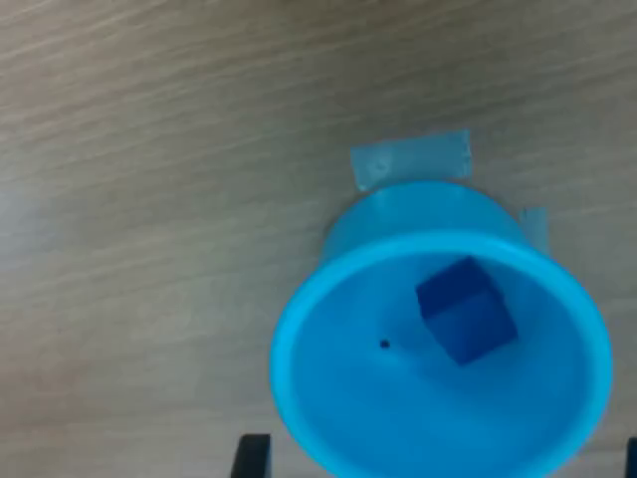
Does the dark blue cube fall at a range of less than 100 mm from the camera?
no
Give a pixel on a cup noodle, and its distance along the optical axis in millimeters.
This image doesn't seem to have a cup noodle in it.
